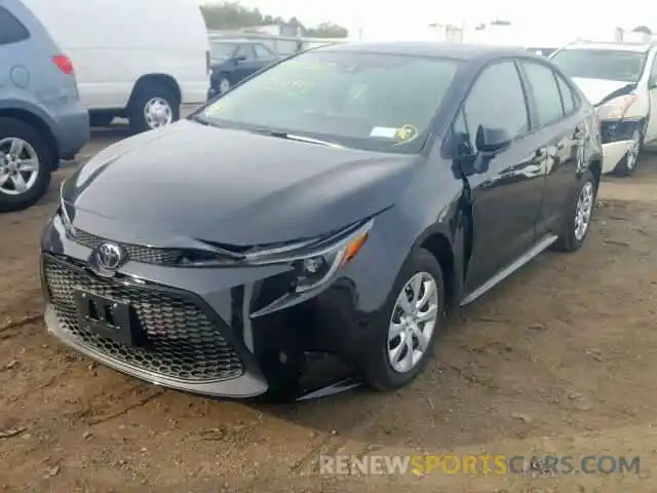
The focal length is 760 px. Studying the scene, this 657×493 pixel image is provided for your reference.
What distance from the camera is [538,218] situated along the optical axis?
15.9 ft

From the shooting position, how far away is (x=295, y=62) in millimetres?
4781

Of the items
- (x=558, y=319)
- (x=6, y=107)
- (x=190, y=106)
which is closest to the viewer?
(x=558, y=319)

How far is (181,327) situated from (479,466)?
4.32 ft

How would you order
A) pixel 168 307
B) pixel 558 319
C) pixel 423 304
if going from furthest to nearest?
1. pixel 558 319
2. pixel 423 304
3. pixel 168 307

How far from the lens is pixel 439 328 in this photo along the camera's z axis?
3906 mm

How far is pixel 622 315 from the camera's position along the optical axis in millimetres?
4684

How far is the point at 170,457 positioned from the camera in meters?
3.00

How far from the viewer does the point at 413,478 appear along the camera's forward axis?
2.97 m

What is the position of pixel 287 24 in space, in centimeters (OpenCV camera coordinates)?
(-196, -1076, 3688)

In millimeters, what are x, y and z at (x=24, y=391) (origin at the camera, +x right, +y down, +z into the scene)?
(-1362, 650, 3410)

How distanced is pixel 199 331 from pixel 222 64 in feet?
48.9

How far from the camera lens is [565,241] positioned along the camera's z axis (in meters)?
5.79

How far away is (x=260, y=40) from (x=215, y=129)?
1564 centimetres

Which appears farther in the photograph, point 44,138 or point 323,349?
point 44,138

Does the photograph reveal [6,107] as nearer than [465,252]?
No

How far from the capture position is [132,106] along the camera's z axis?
10.3m

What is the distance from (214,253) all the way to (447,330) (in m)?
1.82

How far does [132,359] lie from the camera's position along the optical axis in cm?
318

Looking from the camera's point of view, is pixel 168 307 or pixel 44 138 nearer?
pixel 168 307

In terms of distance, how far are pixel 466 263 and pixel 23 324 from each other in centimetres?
238

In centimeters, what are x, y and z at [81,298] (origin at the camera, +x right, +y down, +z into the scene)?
(-102, 21, 314)

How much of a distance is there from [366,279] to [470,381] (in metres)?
0.98
